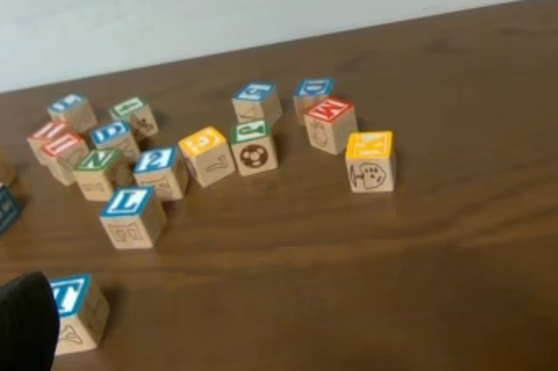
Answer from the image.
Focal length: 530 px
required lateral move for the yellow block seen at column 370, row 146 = Right.
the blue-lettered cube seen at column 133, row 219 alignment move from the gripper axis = 119 millimetres to the left, then 133 millimetres down.
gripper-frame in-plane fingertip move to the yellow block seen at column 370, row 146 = 38 millimetres to the right, then 96 millimetres down.
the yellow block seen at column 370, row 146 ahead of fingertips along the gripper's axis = 251 millimetres.
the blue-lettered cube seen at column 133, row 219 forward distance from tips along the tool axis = 217 millimetres.
